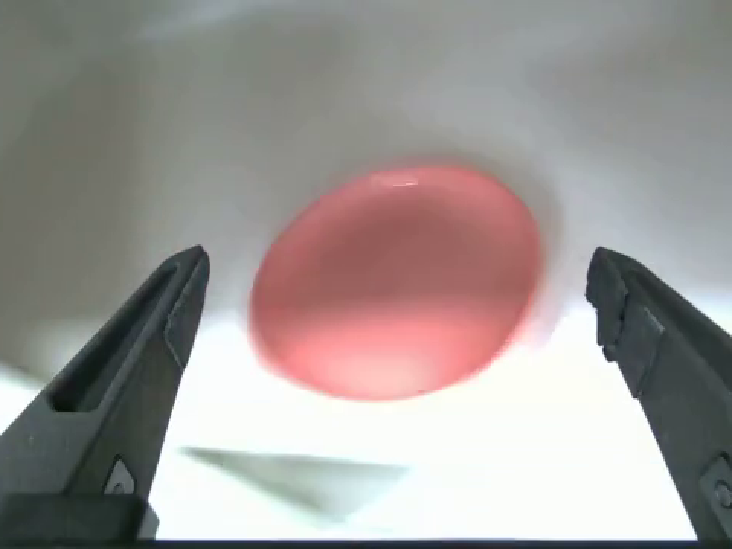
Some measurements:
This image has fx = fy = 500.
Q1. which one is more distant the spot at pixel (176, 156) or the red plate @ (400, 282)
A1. spot at pixel (176, 156)

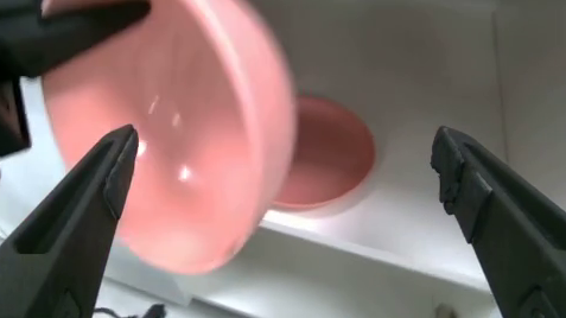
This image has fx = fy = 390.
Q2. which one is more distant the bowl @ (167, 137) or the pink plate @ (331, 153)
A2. pink plate

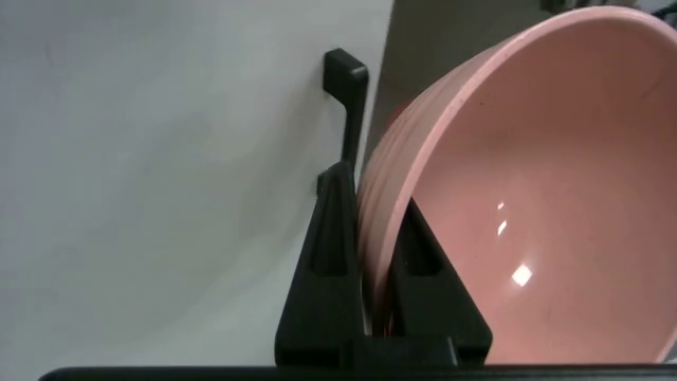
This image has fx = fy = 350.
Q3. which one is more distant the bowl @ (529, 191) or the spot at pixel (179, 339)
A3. spot at pixel (179, 339)

